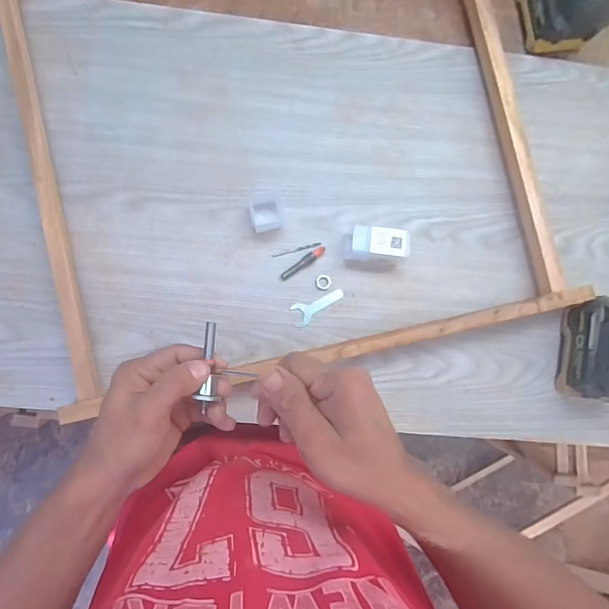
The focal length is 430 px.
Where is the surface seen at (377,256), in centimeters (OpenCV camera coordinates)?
(7.7, -5.1, 50.5)

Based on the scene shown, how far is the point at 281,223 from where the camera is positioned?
1.677ft

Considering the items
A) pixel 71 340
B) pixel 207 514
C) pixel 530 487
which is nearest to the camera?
pixel 207 514

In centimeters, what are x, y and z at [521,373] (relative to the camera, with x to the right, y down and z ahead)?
(25.3, 8.7, 54.8)

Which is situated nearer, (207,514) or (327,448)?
(327,448)

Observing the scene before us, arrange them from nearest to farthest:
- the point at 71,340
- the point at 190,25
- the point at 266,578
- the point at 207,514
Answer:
the point at 266,578, the point at 207,514, the point at 71,340, the point at 190,25

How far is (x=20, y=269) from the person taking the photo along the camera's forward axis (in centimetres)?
44.3

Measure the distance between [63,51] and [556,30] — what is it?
0.584m

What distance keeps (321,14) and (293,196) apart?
0.777ft

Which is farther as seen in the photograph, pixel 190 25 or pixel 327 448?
pixel 190 25

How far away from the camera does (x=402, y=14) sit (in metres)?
0.593

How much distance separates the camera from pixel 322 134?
1.792 feet

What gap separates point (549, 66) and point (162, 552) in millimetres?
705

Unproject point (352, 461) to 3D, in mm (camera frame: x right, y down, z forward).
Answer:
(29, 103, 279)

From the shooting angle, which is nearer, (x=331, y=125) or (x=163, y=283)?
(x=163, y=283)

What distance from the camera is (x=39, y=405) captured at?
1.408ft

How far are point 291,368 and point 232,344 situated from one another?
0.191 m

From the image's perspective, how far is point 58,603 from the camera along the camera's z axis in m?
0.290

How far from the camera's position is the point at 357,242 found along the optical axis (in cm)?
49.9

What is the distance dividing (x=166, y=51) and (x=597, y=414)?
0.672 m

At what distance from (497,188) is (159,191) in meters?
0.412

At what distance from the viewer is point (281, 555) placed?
29.0cm

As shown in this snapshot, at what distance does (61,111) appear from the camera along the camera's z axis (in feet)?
1.542
